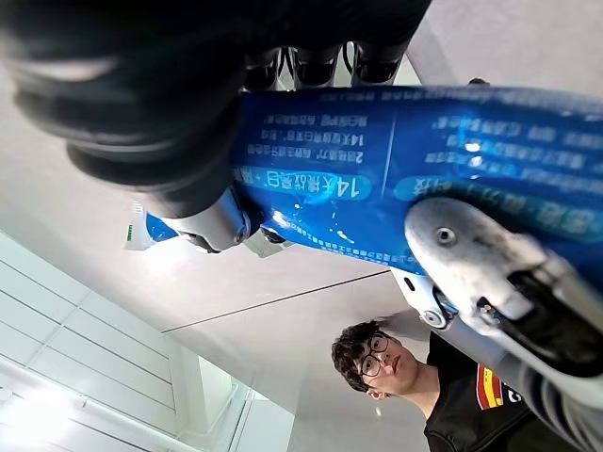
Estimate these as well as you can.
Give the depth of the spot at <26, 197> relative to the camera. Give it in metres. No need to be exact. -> Roughly 0.91 m
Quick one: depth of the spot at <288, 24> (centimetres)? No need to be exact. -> Roughly 8 cm
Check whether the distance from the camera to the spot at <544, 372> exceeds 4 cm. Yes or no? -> Yes
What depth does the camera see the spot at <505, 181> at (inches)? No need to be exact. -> Roughly 3 in
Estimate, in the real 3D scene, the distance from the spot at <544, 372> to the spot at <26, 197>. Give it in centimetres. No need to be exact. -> Roughly 120 cm
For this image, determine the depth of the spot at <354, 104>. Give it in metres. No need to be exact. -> Roughly 0.09 m
